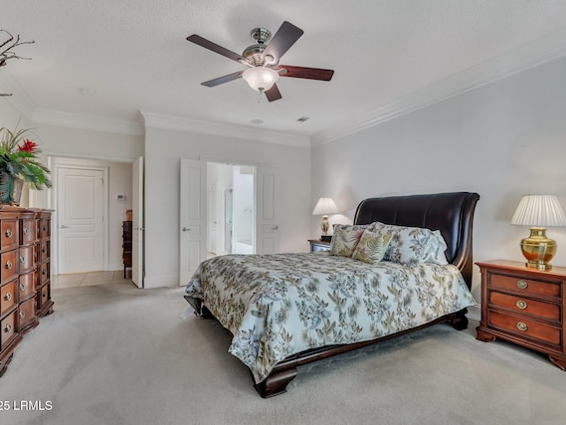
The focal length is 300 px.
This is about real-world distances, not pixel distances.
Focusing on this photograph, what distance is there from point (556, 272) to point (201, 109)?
433 cm

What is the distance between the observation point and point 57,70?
3.15 m

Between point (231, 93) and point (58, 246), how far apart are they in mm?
4577

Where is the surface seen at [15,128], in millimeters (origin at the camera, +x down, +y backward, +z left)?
(-1035, -3757, 3309)

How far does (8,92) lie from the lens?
3.45m

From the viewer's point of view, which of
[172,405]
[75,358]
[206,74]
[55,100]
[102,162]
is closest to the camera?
[172,405]

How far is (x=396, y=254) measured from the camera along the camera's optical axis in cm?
280

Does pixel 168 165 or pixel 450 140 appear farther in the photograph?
pixel 168 165

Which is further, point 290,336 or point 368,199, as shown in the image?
point 368,199

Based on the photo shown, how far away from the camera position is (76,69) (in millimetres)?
3116

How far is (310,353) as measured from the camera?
6.47 feet

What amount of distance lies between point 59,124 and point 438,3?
197 inches

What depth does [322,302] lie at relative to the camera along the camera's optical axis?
2026 mm

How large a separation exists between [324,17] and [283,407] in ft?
8.82

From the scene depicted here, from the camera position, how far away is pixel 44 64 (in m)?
3.02

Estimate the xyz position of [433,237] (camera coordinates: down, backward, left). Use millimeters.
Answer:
(242, -2829, -1464)

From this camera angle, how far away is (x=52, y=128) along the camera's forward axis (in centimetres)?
442

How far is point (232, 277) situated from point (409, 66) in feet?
8.85

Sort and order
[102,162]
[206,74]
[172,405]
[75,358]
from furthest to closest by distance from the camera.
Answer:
[102,162]
[206,74]
[75,358]
[172,405]

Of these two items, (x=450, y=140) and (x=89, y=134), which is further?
(x=89, y=134)

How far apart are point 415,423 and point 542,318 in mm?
1458

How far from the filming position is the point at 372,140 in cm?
437

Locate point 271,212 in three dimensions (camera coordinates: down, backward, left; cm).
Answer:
(0, -544, 21)
